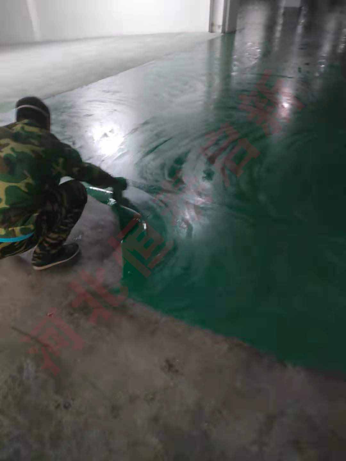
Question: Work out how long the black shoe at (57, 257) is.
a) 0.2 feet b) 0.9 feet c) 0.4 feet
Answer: b

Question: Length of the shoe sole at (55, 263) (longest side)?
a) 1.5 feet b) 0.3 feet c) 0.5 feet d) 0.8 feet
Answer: d

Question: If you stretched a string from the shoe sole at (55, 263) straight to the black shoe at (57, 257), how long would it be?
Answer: 0.1 feet

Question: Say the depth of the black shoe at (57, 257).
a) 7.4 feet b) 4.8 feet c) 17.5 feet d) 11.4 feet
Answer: a

